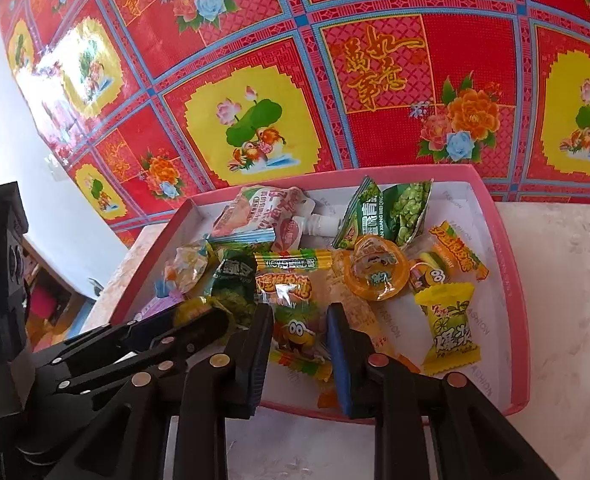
viewer distance to point (152,157) - 0.25 metres.
point (379,253) distance from lens - 0.14 metres.
real distance point (161,209) to point (152,157) - 0.08 metres.
the gummy packet near (293,298) depth from viewpoint - 0.12 metres.
point (161,209) distance from viewpoint - 0.31 metres.
point (435,71) camera range - 0.13 metres.
shallower of point (480,242) and point (185,114) - Point (480,242).
point (309,441) range from camera - 0.11 metres.
